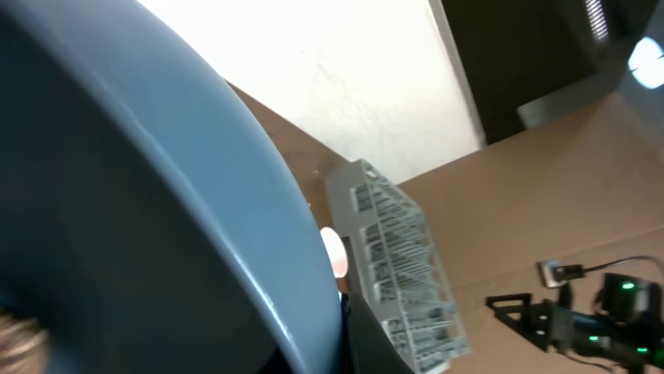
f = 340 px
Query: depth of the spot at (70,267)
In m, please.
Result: 0.119
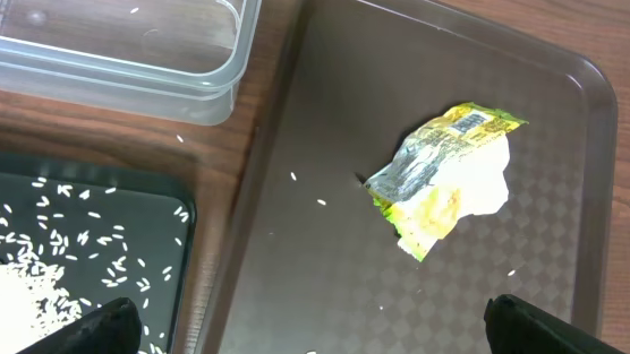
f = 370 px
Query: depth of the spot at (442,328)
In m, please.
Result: 0.278
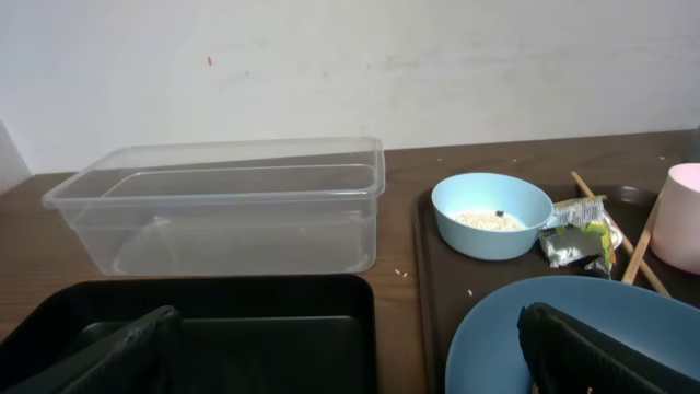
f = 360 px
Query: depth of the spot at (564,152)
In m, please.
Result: 0.576
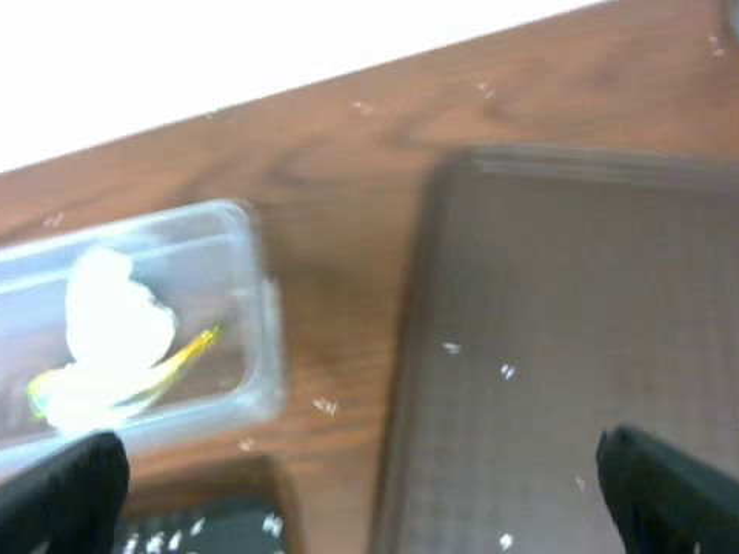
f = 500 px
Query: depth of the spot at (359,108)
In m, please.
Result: 0.474
